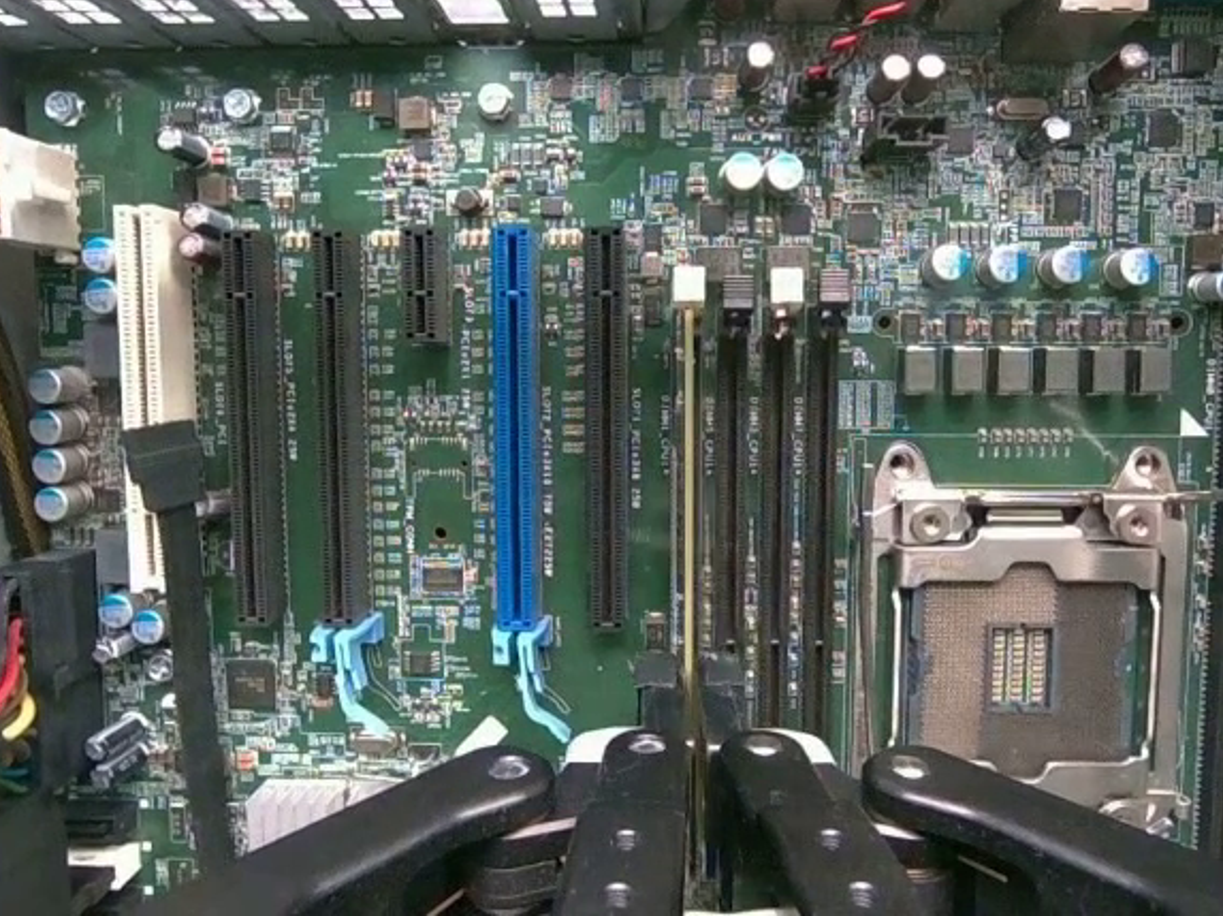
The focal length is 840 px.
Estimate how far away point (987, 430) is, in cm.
19.2
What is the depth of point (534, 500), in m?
0.191
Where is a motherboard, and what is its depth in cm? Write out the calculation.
Position in the image: (577, 361)
Endpoints: (86, 471), (1218, 417)
Size in pixels = sqrt((1218 - 86)^2 + (471 - 417)^2) = 1133 px
True size ≈ 26.5 cm
Depth = focal length * true size / size in pixels = 840 * 26.5 / 1133 = 19.6 cm
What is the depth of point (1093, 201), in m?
0.188
